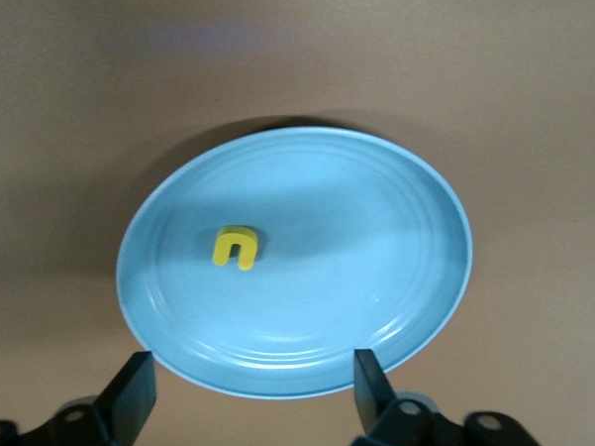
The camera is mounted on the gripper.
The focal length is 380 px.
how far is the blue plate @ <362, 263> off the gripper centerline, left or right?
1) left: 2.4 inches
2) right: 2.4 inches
2
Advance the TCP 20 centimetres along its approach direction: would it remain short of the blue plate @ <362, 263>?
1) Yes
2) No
2
